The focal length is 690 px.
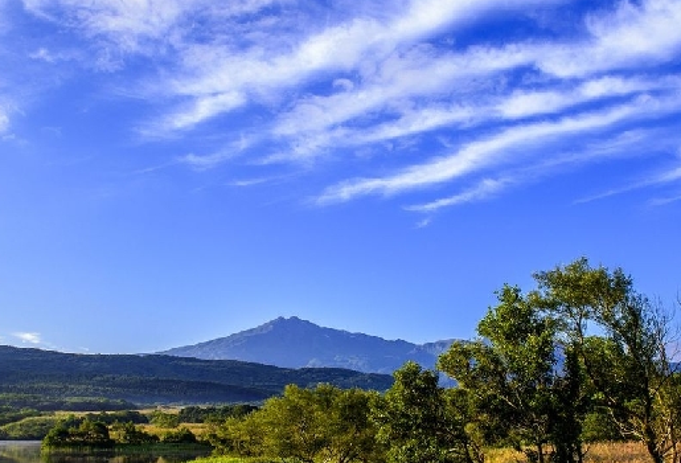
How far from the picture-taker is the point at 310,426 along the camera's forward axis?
4978 cm

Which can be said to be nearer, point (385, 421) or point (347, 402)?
point (385, 421)

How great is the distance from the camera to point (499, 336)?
82.8 feet

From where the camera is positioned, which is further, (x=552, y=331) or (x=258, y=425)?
(x=258, y=425)

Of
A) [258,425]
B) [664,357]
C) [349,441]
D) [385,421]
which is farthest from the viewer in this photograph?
[258,425]

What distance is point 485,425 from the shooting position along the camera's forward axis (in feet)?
84.3

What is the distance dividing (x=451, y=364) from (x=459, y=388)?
106 cm

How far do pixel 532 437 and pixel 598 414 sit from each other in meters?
2.60

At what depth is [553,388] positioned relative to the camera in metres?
24.9

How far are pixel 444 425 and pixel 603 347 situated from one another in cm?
694

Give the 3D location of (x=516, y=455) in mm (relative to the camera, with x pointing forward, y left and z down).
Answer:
(40014, -10192, 13060)

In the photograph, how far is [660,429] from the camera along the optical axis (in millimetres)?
25588

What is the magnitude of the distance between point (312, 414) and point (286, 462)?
209 inches

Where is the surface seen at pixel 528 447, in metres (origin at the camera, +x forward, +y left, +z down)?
(26.84, -7.29, 8.44)

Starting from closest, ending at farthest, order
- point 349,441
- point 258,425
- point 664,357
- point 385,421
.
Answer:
point 664,357, point 385,421, point 349,441, point 258,425

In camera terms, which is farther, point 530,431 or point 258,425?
point 258,425

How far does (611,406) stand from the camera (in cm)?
2512

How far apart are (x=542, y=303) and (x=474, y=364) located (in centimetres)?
338

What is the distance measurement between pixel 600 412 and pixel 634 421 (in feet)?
4.97

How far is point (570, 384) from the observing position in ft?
82.3

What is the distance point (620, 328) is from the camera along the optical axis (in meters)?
24.6

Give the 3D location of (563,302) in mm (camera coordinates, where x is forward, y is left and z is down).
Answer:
(25214, -8038, 2593)

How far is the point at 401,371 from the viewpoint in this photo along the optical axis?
28784 millimetres
